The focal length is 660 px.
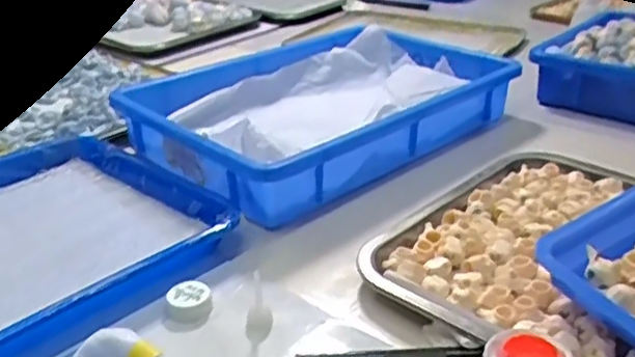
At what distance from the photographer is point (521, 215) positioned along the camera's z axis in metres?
0.500

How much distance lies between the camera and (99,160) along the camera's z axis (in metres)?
0.605

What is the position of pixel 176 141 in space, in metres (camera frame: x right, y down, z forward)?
(-0.122, -0.032, 0.574)

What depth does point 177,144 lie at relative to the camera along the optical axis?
0.575 metres

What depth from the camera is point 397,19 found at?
1.057 meters

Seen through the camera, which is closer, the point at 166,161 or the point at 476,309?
the point at 476,309

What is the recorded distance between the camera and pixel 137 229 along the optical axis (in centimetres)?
52.5

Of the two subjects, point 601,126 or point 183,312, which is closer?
point 183,312

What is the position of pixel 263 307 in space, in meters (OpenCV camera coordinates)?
(-0.035, 0.083, 0.427)

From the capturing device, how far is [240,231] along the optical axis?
51.7 cm

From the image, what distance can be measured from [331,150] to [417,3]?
26.37 inches

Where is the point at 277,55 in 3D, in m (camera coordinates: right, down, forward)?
(-0.045, -0.139, 0.750)

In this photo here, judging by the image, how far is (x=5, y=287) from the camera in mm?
471

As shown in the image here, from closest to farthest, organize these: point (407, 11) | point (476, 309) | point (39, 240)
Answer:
point (476, 309) < point (39, 240) < point (407, 11)

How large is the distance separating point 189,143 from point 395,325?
0.782 feet

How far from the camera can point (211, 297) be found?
44.8 cm

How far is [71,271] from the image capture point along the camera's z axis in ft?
1.577

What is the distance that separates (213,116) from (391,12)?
483mm

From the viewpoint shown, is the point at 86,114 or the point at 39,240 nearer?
the point at 39,240

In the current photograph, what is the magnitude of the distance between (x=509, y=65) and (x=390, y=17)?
16.37 inches

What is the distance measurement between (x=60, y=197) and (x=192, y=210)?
0.129 meters

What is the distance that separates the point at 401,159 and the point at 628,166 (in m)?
0.276

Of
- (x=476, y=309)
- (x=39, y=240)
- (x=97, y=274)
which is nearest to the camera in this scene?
(x=476, y=309)
